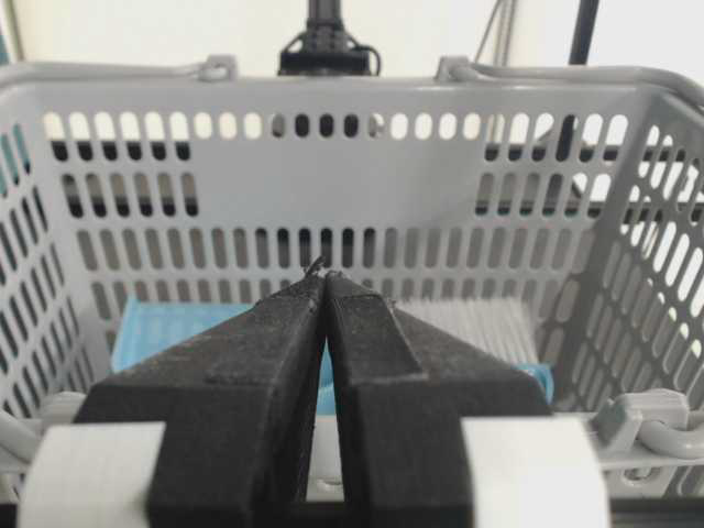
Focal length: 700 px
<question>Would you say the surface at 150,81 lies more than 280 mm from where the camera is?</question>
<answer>yes</answer>
